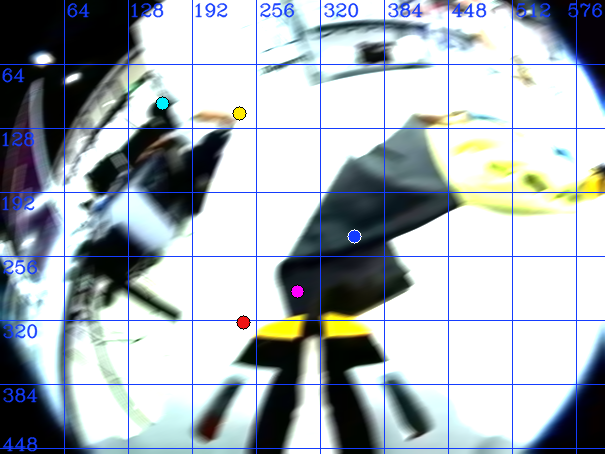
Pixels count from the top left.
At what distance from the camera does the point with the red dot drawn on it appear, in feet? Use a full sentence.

The distance from the camera to the point with the red dot drawn on it is 0.5 ft.

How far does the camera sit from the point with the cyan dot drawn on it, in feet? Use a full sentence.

The distance between the lens and the point with the cyan dot drawn on it is 3.7 ft.

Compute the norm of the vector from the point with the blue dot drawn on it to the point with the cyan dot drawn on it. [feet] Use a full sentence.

Going straight from the point with the blue dot drawn on it to the point with the cyan dot drawn on it covers 6.4 ft.

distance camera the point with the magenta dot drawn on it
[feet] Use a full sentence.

The range from the camera to the point with the magenta dot drawn on it is 0.5 ft.

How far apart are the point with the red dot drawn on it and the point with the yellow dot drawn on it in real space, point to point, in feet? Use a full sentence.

Measured point to point, the point with the red dot drawn on it and the point with the yellow dot drawn on it are 8.1 ft apart.

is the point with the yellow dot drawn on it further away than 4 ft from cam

yes

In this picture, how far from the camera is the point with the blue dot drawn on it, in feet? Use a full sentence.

Along the camera's viewing axis, the point with the blue dot drawn on it is 0.5 ft out.

